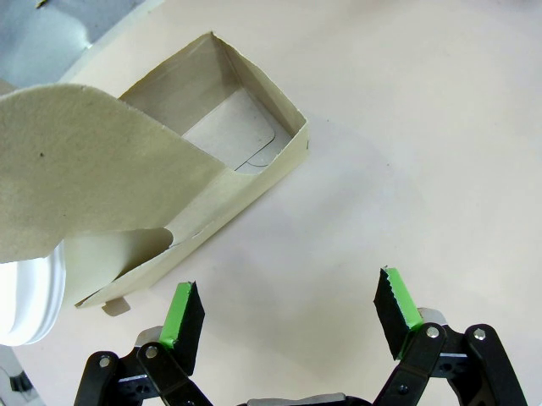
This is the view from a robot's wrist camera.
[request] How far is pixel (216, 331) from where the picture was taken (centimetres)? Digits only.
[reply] 24.4
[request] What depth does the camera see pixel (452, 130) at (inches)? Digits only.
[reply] 8.9
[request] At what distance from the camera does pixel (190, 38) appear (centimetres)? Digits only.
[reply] 26.7
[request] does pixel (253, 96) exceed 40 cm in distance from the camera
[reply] No.
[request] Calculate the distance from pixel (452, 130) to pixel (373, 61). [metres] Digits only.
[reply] 0.092
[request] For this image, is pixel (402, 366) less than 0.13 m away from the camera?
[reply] Yes.
